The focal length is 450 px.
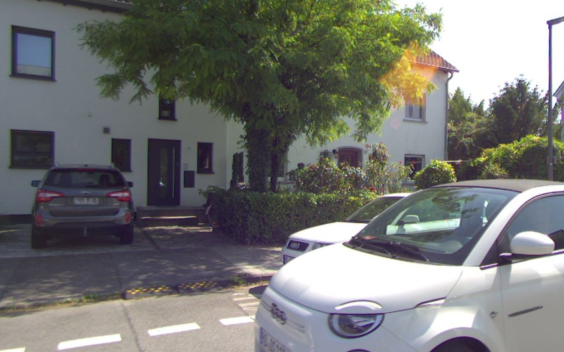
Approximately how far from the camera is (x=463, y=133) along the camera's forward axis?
19793 mm

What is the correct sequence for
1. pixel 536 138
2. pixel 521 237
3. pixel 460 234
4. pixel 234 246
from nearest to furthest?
pixel 521 237, pixel 460 234, pixel 234 246, pixel 536 138

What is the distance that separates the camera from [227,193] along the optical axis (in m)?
11.0

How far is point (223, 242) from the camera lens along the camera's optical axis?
940 centimetres

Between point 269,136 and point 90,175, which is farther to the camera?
point 269,136

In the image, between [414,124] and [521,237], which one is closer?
[521,237]

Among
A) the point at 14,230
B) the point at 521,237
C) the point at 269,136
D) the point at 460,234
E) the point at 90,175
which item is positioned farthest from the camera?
the point at 269,136

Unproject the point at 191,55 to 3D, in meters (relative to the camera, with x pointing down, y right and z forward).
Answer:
(-2.31, -1.77, 9.49)

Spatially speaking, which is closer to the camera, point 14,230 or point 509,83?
point 14,230

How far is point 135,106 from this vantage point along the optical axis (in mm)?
15325

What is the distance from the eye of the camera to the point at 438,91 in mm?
20323

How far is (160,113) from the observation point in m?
15.6

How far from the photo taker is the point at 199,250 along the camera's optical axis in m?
8.45

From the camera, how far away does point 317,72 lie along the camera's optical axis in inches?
427

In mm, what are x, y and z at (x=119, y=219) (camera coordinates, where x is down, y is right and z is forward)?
(911, -3446, 10453)

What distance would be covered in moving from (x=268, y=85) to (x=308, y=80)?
232 cm

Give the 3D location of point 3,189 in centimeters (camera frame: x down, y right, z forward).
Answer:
(38, -772, 1410)

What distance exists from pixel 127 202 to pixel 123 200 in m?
0.10

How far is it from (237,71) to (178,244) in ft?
12.8

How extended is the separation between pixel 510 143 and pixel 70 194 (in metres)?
13.8

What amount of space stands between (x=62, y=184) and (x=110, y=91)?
243 inches

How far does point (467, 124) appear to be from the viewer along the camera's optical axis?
2018 cm

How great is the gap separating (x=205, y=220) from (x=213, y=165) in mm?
3883
